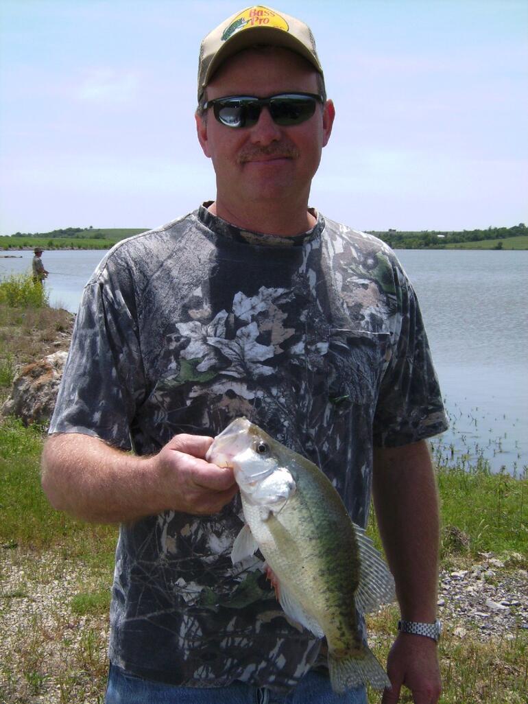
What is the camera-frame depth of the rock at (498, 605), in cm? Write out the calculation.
Edges: (485, 601), (508, 611)
Actual size across the view ≈ 19.2 cm
Apparent size = √((508 - 485)² + (611 - 601)²) = 25 px
Focal length ≈ 770 px
Distance from the camera = focal length · actual size / apparent size = 770 · 19.2 / 25 = 591.4 cm
